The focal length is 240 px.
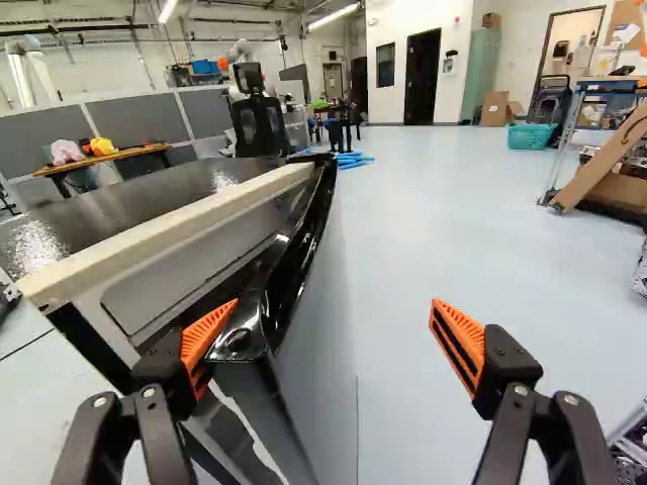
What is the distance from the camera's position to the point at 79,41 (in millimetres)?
3986

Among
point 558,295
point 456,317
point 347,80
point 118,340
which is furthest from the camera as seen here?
point 347,80

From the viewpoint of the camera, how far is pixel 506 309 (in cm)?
113.5

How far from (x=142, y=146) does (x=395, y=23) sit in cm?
671.9

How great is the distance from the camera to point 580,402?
96mm

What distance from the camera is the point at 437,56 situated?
553.7 cm

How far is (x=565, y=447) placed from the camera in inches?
3.56

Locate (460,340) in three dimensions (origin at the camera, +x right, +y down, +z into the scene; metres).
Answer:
(0.071, 0.049, 0.135)

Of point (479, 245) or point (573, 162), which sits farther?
point (573, 162)

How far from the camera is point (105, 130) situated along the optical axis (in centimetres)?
221.4

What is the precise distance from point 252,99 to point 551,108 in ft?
14.07

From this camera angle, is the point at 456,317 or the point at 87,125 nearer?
the point at 456,317

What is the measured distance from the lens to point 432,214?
2.06 m

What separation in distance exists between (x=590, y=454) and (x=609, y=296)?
5.308 ft

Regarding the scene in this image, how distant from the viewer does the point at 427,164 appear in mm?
3415

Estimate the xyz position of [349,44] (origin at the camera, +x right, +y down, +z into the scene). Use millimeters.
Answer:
(465, -6402, 7342)

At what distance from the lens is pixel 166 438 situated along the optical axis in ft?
0.28

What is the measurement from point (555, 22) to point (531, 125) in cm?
280.0

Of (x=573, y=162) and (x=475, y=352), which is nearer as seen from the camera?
(x=475, y=352)

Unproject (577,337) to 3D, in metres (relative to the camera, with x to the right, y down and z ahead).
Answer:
(0.999, 0.350, 0.965)

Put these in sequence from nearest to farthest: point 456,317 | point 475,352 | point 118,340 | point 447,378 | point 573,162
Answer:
point 475,352 → point 456,317 → point 118,340 → point 447,378 → point 573,162

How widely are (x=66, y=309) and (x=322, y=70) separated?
30.226 ft

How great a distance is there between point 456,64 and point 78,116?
6.65 m
